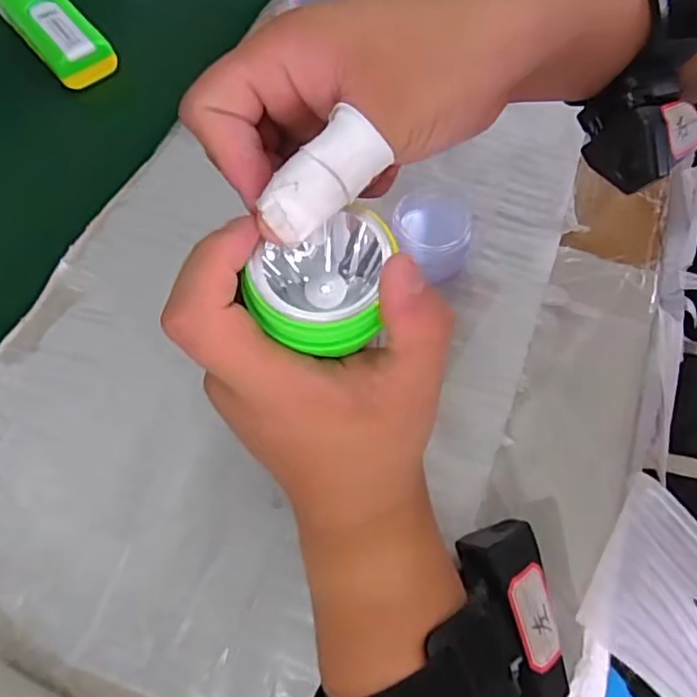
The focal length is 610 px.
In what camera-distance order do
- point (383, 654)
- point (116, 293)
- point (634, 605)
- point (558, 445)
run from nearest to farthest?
point (383, 654)
point (634, 605)
point (558, 445)
point (116, 293)

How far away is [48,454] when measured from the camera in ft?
1.120

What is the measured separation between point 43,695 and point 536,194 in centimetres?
36.0

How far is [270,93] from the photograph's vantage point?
19.1cm

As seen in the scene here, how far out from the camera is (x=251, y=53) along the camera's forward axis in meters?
0.186

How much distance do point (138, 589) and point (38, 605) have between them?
4.1cm

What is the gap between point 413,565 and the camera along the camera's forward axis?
230mm

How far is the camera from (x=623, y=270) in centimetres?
36.1

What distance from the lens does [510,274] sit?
0.369 metres

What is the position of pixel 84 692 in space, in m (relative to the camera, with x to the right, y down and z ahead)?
(-0.107, 0.141, 0.305)

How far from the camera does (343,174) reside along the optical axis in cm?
18.3

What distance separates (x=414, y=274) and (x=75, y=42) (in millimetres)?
371

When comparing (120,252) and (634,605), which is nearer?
(634,605)

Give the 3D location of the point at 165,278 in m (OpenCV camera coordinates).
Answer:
(-0.104, -0.045, 0.379)

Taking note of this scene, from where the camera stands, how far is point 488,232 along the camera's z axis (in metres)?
0.380

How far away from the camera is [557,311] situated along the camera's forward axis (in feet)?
1.160

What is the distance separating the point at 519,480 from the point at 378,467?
13.0cm

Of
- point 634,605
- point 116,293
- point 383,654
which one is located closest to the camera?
point 383,654

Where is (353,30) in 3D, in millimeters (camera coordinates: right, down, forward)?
(2, -98, 177)

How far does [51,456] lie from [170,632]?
104 mm

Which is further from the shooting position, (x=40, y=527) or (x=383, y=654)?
(x=40, y=527)

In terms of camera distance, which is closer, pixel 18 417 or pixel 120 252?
pixel 18 417

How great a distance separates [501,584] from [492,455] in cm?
7.5
